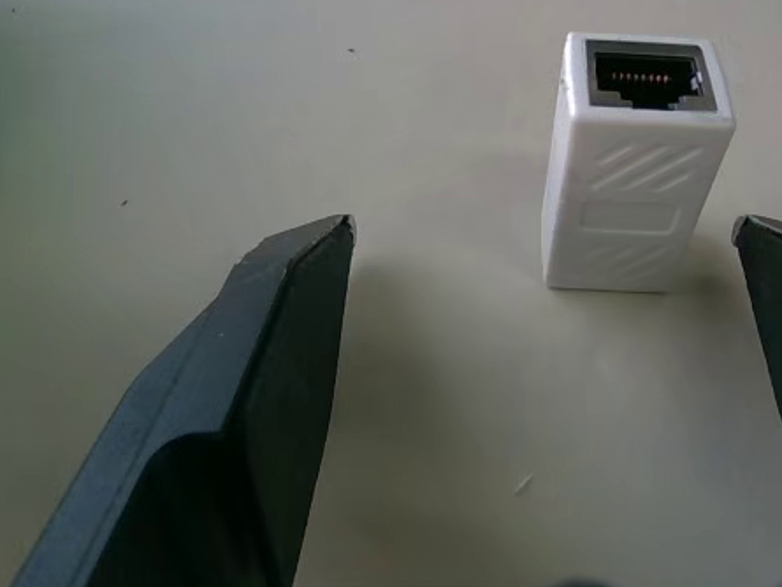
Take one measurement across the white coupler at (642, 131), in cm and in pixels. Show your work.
Actual size ~ 3.8 cm
Opposite edges: (623, 290), (654, 37)
Size in pixels = sqrt((654 - 623)**2 + (290 - 37)**2) = 255 px
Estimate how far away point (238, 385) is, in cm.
6.2
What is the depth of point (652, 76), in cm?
9.5
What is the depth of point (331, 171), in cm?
12.1
